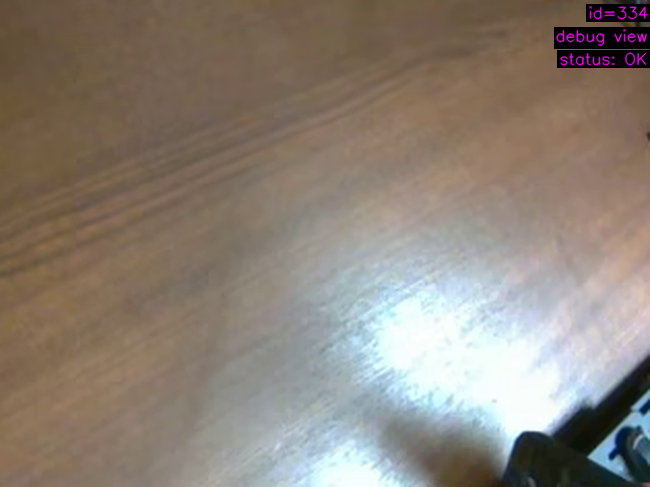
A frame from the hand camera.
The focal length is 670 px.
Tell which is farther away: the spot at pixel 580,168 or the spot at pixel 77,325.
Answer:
the spot at pixel 580,168
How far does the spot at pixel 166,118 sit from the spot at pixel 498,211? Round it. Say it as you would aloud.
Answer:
twenty-nine centimetres
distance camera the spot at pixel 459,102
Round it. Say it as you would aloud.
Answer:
fifty-seven centimetres
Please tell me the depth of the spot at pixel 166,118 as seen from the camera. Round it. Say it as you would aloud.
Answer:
forty-three centimetres
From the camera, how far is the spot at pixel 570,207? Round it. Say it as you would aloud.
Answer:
sixty-three centimetres
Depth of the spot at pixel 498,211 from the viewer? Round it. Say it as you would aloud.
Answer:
fifty-eight centimetres
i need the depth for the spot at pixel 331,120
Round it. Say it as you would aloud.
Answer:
fifty centimetres
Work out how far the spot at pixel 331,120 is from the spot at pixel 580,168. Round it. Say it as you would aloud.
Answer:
twenty-six centimetres
